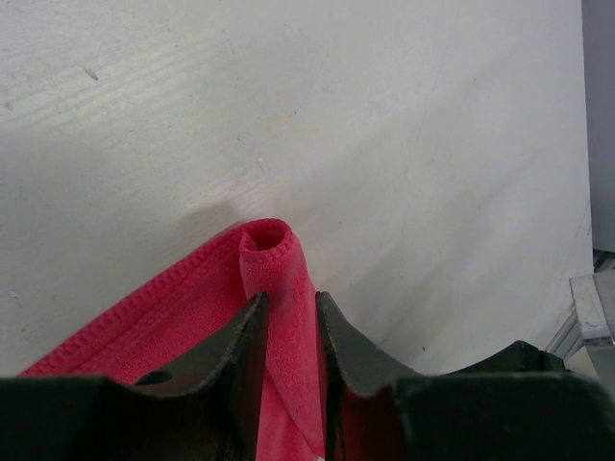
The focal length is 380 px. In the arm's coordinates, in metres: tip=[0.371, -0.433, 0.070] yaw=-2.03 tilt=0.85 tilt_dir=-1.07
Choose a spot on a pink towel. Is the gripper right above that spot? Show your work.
Pink towel: at (197, 295)
Spot straight below the gripper: (265, 280)
Error right in the picture ≈ -0.022 m
Error up in the picture ≈ -0.011 m
Picture right, in the arm's axes = (cos(yaw), sin(yaw)) = (cos(-2.03), sin(-2.03)) = (-0.443, -0.896)
Picture up, in the arm's axes = (-sin(yaw), cos(yaw)) = (0.896, -0.443)
Move = error right × picture right + error up × picture up = -0.022 × (-0.443, -0.896) + (-0.011) × (0.896, -0.443) = (0.000, 0.025) m
Target = tip + move = (0.371, -0.433) + (0.000, 0.025) = (0.371, -0.408) m
Distance to move = √(0.000² + 0.025²) = 0.025 m
Lined up (within 0.02 m)? 0.025 ≥ 0.02, so no
